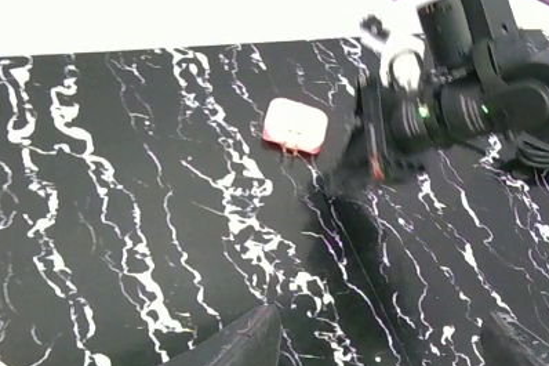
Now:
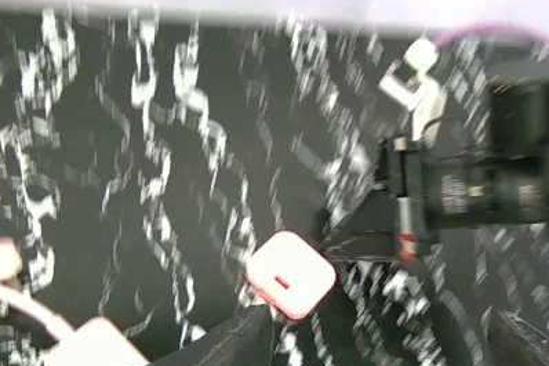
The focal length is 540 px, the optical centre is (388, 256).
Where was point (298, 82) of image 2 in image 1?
[184, 99]
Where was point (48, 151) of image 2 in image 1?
out of view
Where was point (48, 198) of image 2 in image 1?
out of view
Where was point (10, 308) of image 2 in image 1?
out of view
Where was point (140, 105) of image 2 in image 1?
[20, 142]
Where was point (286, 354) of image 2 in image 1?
hidden
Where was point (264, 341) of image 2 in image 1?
on the gripper
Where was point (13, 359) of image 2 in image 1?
out of view
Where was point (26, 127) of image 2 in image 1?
out of view
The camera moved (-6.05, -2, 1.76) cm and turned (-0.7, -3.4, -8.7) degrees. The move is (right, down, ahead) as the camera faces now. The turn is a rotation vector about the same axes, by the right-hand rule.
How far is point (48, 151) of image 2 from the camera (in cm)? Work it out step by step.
In image 1: out of view, so can't triangulate
Estimated depth: about 43.1 cm
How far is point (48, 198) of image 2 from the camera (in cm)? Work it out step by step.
In image 1: out of view, so can't triangulate
Estimated depth: about 41.5 cm
